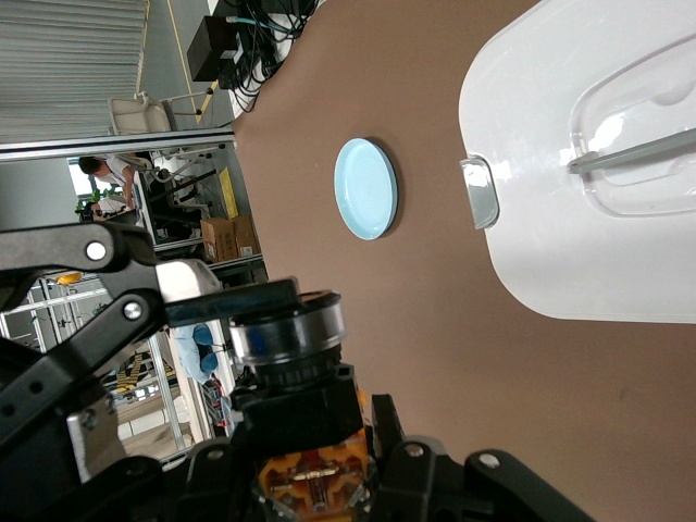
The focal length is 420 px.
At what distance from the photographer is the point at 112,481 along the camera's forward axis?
103 mm

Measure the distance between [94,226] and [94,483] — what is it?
63 mm

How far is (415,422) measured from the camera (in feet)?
2.686

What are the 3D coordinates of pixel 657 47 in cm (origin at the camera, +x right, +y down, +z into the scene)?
(18.1, -12.7, 24.6)

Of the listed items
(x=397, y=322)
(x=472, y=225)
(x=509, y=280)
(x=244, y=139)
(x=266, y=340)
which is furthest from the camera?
(x=244, y=139)

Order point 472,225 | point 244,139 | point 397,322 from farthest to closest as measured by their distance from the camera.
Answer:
point 244,139 → point 397,322 → point 472,225

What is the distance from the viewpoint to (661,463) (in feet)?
1.452

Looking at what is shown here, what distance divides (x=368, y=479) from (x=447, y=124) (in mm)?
551

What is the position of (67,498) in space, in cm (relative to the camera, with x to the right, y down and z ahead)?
(-6.5, 5.5, 9.7)

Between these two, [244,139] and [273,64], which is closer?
[273,64]

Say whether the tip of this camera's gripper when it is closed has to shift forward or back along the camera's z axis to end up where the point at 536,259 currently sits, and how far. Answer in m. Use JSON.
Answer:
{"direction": "forward", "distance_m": 0.179}

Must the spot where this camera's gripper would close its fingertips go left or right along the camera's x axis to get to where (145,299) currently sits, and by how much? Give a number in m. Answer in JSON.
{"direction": "left", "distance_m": 0.042}

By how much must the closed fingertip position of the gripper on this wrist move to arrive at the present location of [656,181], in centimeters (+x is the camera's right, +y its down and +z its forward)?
(20.3, -11.1, 9.8)

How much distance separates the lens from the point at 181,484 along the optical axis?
108mm

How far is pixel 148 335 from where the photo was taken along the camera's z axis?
0.373 ft

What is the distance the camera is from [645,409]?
44.5 centimetres

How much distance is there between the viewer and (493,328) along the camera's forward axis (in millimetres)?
600

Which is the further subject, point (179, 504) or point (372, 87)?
point (372, 87)

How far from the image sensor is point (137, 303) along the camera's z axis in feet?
0.359

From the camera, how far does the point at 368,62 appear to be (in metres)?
0.708

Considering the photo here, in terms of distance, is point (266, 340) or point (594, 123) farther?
point (594, 123)

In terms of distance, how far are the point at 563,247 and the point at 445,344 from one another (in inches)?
15.85

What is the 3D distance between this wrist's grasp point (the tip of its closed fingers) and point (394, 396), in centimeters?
73.9

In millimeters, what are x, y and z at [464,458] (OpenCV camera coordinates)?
(196, 335, 717)

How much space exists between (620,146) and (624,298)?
10.6 cm

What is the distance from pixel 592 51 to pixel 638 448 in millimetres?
422

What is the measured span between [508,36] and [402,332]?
56.0 cm
